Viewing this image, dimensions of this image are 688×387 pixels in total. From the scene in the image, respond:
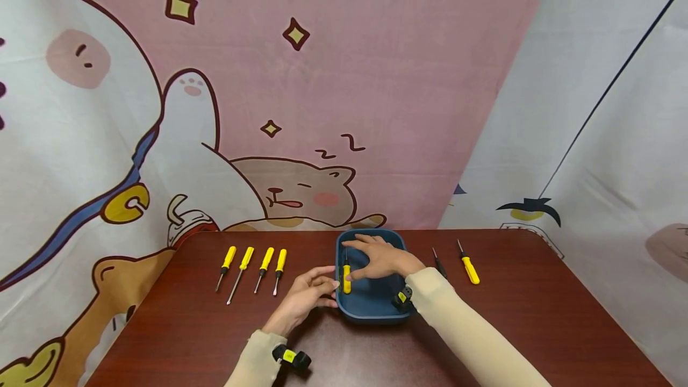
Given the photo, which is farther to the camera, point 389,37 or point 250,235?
point 250,235

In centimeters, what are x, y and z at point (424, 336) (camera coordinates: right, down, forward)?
(17.1, 30.6, 49.3)

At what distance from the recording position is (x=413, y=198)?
0.642m

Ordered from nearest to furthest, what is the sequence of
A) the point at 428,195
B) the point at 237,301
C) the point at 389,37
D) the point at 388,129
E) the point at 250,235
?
the point at 389,37 → the point at 388,129 → the point at 237,301 → the point at 428,195 → the point at 250,235

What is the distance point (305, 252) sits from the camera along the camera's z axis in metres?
0.682

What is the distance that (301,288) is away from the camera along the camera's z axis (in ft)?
1.575

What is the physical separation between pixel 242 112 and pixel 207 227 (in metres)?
0.439

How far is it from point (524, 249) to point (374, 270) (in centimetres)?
45.3

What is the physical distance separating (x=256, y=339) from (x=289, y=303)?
7.6 centimetres

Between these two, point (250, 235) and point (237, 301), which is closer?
point (237, 301)

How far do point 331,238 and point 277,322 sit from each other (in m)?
0.334

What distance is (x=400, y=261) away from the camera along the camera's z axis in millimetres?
466

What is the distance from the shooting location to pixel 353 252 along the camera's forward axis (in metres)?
0.664

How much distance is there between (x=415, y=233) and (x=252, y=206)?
0.477m

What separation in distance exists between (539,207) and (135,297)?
100.2cm

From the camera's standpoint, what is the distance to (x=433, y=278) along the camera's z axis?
41.1 cm

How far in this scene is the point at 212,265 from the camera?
643mm

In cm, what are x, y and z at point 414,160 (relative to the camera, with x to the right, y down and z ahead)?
(17.4, -8.4, 56.2)

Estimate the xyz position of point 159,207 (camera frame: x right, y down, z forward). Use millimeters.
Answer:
(-423, 33, 601)

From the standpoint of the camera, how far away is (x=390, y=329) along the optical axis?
1.660 feet

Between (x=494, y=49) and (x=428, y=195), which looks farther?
(x=428, y=195)

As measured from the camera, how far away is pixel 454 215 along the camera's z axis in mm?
693

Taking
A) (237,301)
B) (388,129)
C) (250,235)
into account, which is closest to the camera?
(388,129)
